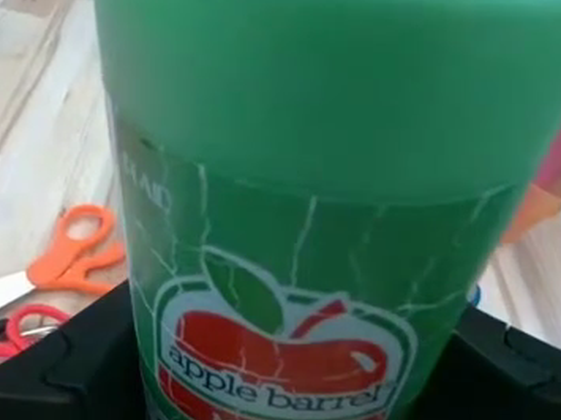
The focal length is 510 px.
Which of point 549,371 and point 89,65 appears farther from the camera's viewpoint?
point 89,65

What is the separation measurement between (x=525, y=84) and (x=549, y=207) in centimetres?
38.8

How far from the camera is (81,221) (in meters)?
0.312

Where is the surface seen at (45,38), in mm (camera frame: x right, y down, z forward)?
(-206, -150, 421)

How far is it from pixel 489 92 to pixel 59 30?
47.6 cm

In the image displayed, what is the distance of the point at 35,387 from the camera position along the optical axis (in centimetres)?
5.4

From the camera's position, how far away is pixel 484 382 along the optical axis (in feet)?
0.221

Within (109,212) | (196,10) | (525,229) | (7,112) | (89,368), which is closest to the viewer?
(196,10)

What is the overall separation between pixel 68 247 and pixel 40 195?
5.1 centimetres

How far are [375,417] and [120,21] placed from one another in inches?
2.19

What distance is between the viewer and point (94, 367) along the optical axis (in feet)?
0.197

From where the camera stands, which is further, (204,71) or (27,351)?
(27,351)

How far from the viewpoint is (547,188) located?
38.8 cm

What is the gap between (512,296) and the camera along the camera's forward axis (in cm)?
40.0

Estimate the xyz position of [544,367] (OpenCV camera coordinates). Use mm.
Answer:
(32, 19, 66)

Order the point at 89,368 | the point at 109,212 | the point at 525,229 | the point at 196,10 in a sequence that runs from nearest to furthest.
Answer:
the point at 196,10, the point at 89,368, the point at 109,212, the point at 525,229

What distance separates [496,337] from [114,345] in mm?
52

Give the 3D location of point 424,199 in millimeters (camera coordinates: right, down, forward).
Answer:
(12, -1, 45)

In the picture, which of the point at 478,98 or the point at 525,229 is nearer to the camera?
the point at 478,98

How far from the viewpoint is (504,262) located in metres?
0.424

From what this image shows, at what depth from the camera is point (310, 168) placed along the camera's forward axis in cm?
4.2

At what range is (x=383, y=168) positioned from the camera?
43 mm

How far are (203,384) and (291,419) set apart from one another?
0.037 feet
